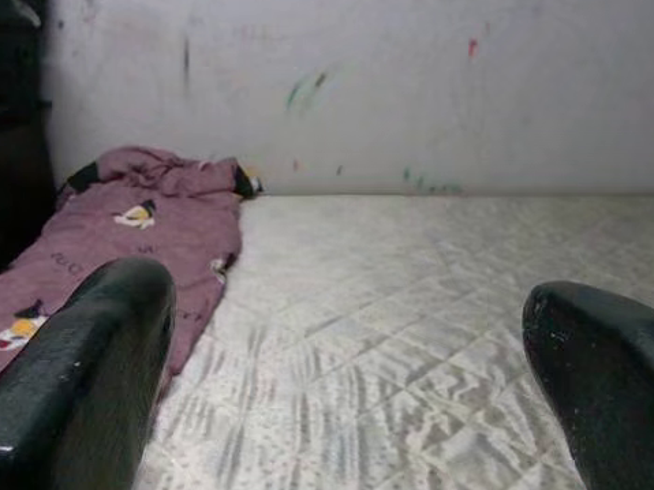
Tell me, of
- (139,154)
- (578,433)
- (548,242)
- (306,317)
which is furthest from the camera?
(139,154)

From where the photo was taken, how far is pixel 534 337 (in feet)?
0.33

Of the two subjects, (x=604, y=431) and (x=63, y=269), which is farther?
(x=63, y=269)

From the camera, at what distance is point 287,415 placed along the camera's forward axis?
649 millimetres

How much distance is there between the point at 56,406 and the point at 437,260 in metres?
1.05

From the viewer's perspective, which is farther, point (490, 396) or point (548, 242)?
point (548, 242)

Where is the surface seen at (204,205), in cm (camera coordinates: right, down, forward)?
(-27.4, -8.7, 125.9)

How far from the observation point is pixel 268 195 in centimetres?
143.7

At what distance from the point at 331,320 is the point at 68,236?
1.848 feet

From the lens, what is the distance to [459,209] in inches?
53.76

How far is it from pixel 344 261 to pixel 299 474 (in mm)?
548

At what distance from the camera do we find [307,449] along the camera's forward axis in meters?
0.60

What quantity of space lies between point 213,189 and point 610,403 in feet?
4.21

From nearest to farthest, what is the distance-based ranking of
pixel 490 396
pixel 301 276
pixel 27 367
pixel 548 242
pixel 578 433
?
pixel 27 367 < pixel 578 433 < pixel 490 396 < pixel 301 276 < pixel 548 242

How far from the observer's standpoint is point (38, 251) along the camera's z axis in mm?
1028

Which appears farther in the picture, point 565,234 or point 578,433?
point 565,234

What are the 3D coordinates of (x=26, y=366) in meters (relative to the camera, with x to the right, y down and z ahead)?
(-0.036, 0.015, 0.066)

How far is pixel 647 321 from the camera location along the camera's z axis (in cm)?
7.8

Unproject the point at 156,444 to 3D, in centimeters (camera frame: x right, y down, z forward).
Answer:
(-18.5, 21.7, 59.9)

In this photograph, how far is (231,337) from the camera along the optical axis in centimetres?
81.3

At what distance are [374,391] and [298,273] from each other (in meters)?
0.37

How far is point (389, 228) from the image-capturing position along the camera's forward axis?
1.24 m

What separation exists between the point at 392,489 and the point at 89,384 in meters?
0.54
